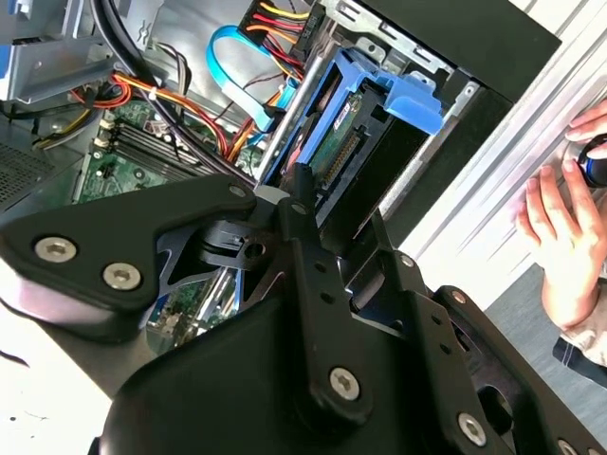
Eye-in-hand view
Can you tell if the disk @ (x=379, y=90) is closer to the camera than the green motherboard @ (x=124, y=153)?
a) Yes
b) No
=> a) Yes
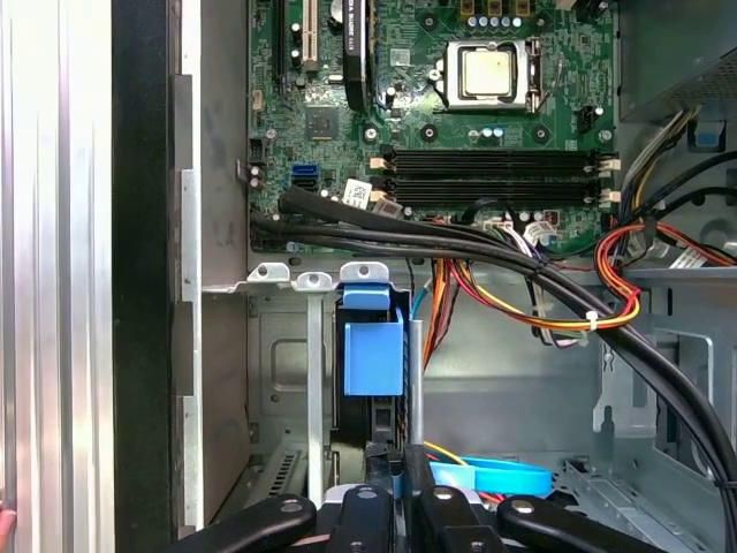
Can you tell if pixel (x=85, y=199) is closer to the camera than the disk @ (x=374, y=356)?
a) Yes
b) No
=> b) No
